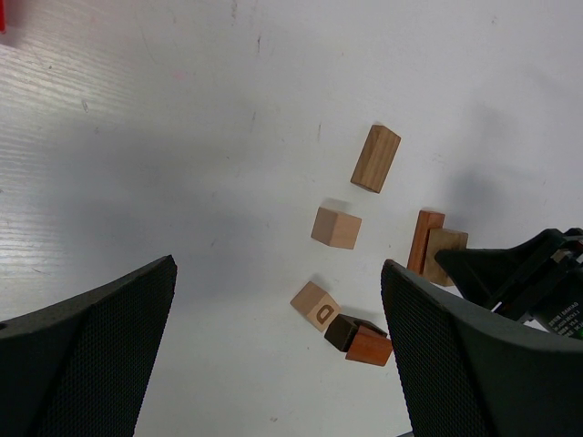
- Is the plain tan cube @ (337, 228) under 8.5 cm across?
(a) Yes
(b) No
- (a) Yes
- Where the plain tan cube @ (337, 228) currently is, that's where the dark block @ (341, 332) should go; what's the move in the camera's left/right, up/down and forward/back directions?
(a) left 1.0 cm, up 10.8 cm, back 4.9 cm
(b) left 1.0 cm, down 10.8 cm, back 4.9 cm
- (a) left 1.0 cm, up 10.8 cm, back 4.9 cm
